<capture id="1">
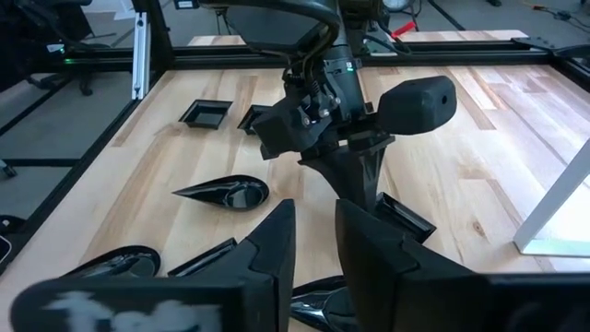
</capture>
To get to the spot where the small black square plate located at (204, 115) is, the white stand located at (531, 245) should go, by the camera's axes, 0.35 meters left, 0.15 meters up and 0.18 meters forward.
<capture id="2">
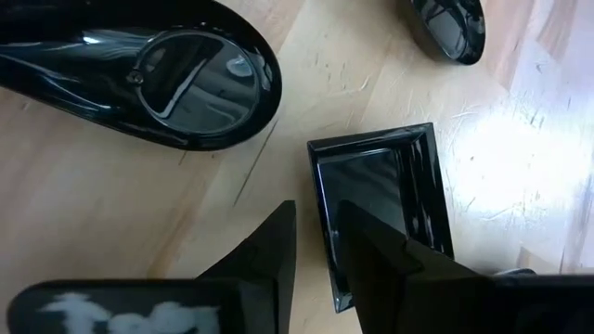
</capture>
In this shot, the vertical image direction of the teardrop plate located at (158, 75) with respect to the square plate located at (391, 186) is up.
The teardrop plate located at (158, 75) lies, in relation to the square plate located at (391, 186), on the left side of it in the image.
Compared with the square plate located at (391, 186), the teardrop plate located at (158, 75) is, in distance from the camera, closer.
